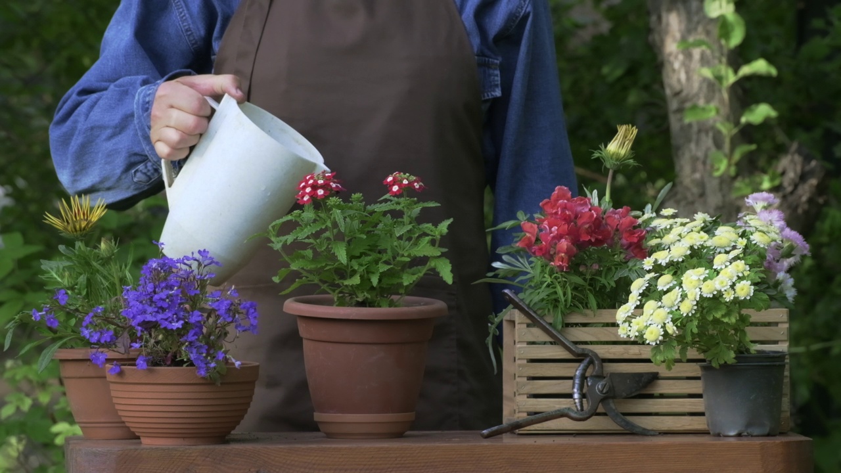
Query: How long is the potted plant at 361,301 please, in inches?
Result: I'd guess 11.9 inches.
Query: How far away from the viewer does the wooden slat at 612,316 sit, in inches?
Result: Depth: 70.6 inches.
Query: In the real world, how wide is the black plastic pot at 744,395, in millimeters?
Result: Maybe 109 millimeters.
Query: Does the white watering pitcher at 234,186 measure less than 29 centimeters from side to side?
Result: Yes.
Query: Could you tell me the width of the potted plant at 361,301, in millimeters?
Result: Best guess: 189 millimeters.
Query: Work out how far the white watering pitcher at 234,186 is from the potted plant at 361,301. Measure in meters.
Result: Roughly 0.198 meters in a straight line.
